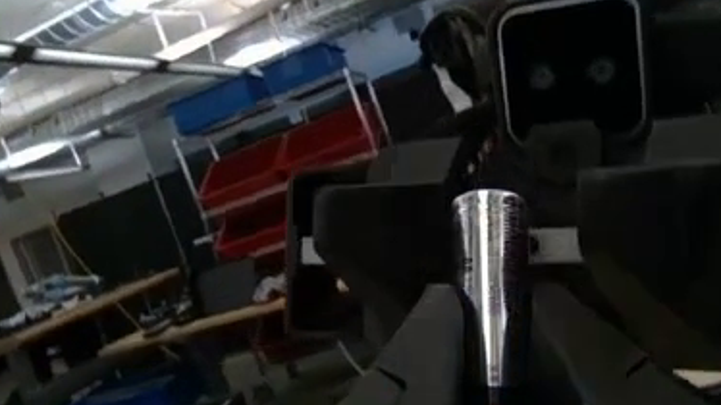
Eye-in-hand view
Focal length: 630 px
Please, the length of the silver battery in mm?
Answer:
around 31 millimeters
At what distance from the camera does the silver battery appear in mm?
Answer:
around 101 millimeters
